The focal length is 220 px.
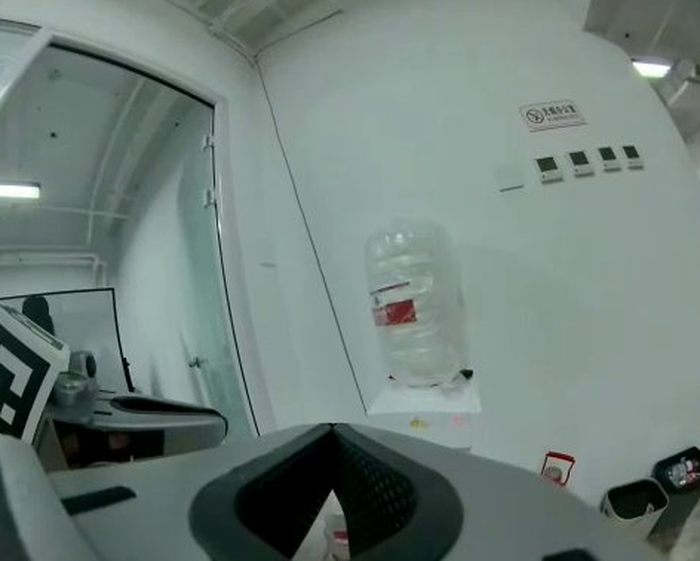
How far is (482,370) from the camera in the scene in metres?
0.682

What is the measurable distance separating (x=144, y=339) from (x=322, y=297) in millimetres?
2370

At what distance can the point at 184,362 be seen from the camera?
1352 mm

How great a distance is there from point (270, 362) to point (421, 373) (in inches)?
24.23

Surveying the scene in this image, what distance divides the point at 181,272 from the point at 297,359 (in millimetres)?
1111

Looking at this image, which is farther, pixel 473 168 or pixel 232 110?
pixel 232 110

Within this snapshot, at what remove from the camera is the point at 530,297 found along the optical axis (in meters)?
0.630

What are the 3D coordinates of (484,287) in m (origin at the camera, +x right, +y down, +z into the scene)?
(0.448, 0.015, 0.695)

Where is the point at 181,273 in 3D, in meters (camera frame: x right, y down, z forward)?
(-1.182, -0.073, 1.357)

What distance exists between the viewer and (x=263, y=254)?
0.972 m

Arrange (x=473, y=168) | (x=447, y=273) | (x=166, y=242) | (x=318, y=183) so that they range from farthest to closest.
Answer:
1. (x=166, y=242)
2. (x=318, y=183)
3. (x=473, y=168)
4. (x=447, y=273)

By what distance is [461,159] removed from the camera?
721mm

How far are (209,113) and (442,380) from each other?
1.575m

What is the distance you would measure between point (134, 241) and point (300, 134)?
265.4cm

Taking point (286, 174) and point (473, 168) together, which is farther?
point (286, 174)

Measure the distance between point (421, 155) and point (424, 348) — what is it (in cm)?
68.2

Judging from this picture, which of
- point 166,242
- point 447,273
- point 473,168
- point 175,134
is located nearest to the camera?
point 447,273

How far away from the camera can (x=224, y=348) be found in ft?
2.723

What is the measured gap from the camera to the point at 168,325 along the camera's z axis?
1.500 meters

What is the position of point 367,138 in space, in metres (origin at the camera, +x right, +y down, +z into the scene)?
(0.073, -0.582, 0.858)

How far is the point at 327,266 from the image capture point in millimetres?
915

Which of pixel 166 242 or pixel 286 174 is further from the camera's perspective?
pixel 166 242

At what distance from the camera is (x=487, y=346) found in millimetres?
682
